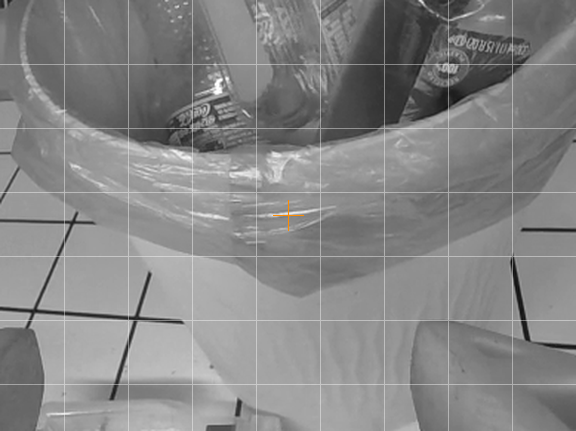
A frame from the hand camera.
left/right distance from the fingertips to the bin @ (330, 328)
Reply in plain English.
Something like 5.0cm right.
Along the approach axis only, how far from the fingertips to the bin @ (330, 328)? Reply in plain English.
Roughly 12.5cm.
